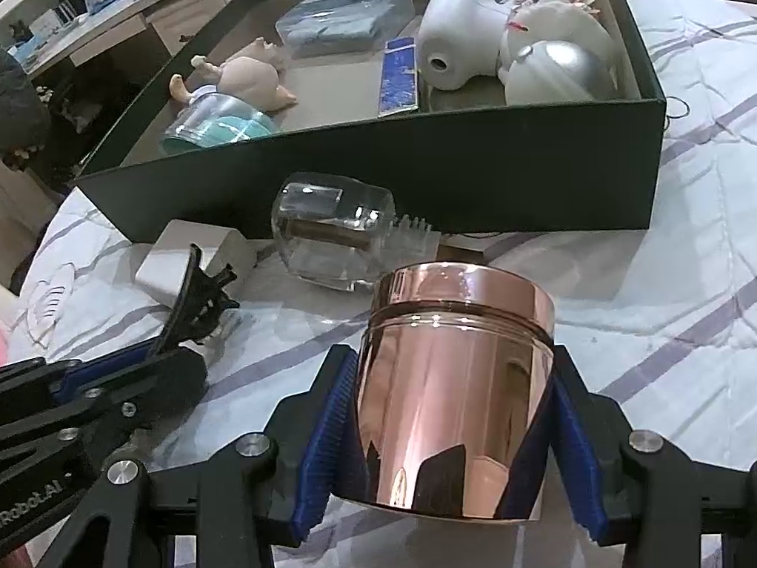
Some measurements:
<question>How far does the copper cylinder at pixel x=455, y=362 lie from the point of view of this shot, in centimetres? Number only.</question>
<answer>9.0</answer>
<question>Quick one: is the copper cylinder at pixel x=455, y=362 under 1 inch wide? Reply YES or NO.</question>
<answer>NO</answer>
